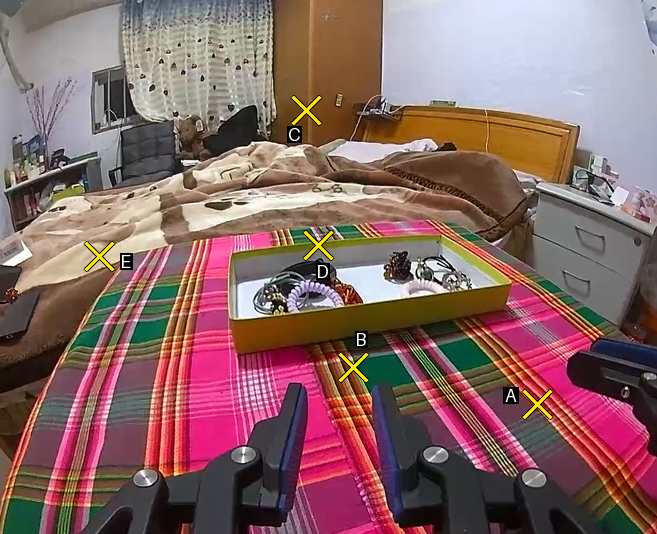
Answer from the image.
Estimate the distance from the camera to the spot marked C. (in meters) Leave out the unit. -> 2.03
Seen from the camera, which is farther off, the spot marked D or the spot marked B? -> spot marked D
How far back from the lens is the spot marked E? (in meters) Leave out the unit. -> 0.61
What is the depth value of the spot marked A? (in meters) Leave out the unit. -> 0.19
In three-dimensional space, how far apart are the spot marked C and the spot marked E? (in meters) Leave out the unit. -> 1.78
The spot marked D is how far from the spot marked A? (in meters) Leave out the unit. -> 0.30
